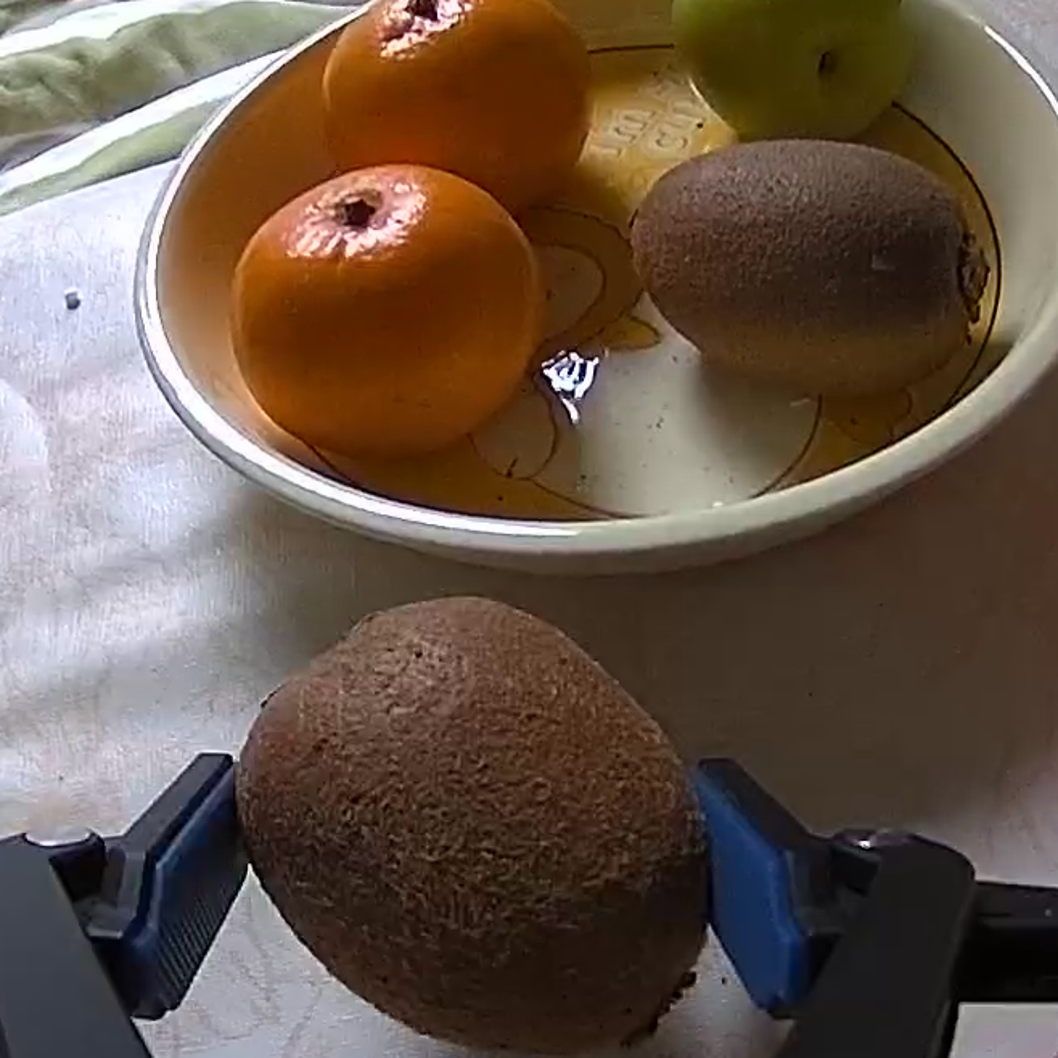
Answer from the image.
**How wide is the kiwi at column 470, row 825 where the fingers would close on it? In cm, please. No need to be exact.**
5 cm

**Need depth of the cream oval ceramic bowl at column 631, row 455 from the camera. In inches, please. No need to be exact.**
9 in

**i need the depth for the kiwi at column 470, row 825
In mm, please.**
117 mm

